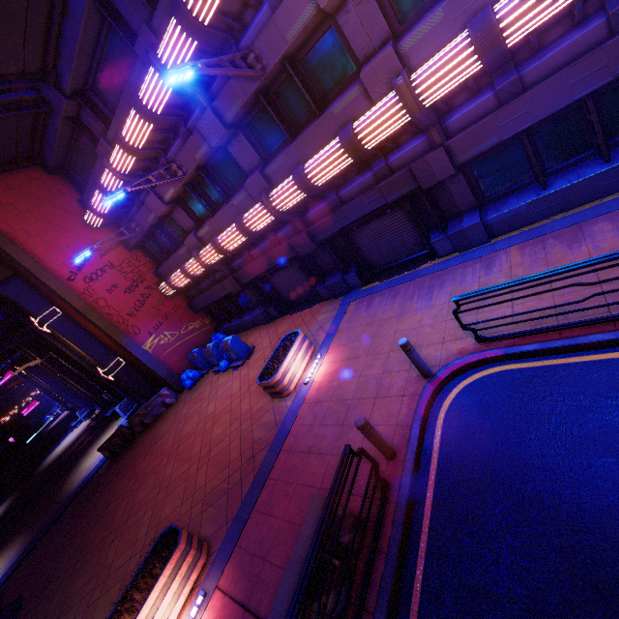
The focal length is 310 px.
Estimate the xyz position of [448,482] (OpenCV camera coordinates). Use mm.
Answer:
(2219, 2761, 4949)

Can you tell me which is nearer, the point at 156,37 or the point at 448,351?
the point at 448,351

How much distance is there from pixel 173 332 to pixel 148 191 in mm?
7380

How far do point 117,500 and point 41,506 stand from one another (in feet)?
34.0

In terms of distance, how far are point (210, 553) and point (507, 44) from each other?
1197 centimetres

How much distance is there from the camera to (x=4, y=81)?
390 inches

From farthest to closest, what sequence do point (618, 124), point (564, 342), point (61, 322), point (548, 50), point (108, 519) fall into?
point (61, 322) > point (108, 519) > point (618, 124) > point (548, 50) > point (564, 342)

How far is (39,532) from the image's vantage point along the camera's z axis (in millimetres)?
14453

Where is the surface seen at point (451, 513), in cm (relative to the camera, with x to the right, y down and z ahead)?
(211, 303, 461)

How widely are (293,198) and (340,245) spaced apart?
2.45 m

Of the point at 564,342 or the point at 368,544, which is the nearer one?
the point at 368,544

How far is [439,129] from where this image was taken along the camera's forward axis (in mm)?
7531

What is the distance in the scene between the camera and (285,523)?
20.0 feet

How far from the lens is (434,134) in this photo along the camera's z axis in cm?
768

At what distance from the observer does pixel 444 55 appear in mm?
6258

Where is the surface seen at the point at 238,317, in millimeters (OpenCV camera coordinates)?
(-3987, 461, 17359)

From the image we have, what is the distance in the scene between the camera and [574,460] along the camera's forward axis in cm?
415

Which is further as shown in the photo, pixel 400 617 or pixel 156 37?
pixel 156 37

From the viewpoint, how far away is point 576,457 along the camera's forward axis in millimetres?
4152

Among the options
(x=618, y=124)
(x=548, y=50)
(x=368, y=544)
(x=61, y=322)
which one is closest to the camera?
(x=368, y=544)

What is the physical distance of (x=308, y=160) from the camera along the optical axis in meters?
9.34

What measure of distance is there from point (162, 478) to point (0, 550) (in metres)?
13.9

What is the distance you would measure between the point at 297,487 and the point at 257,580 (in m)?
1.63
